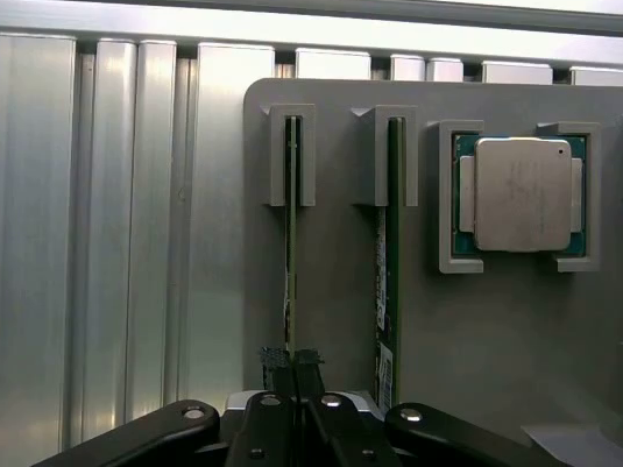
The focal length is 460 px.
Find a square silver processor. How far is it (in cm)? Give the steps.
Pixel: (523, 172)
Edges: (522, 251), (524, 138)
Size in the image = √((524 - 522)² + (251 - 138)²) = 113 px
Real size ≈ 4.3 cm
Distance from the camera = focal length · real size / size in the image = 460 · 4.3 / 113 = 17.5 cm
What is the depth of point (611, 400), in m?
0.19
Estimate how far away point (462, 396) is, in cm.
18.4
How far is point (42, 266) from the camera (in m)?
0.18
